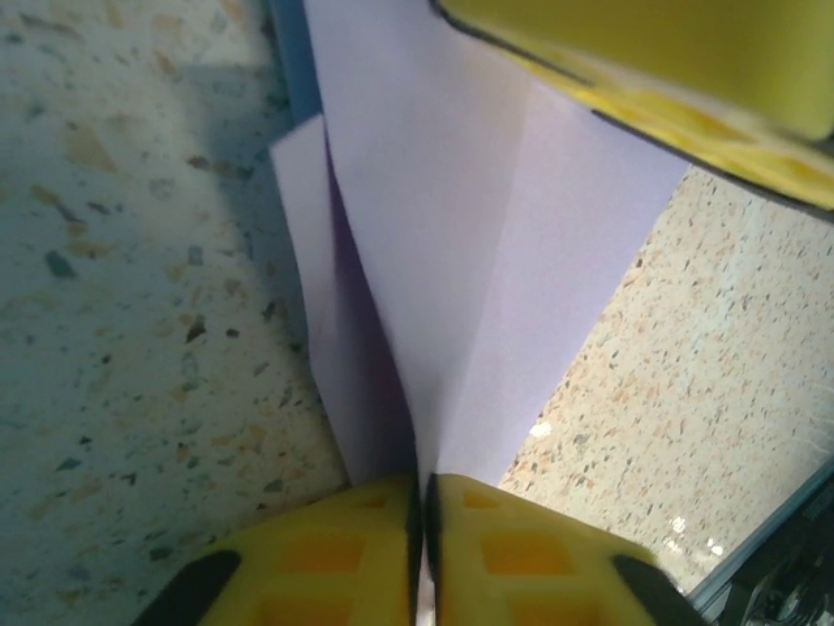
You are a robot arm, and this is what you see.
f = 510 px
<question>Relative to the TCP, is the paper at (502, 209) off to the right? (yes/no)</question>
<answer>Yes</answer>
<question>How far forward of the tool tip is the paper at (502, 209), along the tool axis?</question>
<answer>The paper at (502, 209): 14 mm.</answer>
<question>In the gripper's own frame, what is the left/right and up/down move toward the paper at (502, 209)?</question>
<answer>It's 12 mm to the right and 50 mm up.</answer>
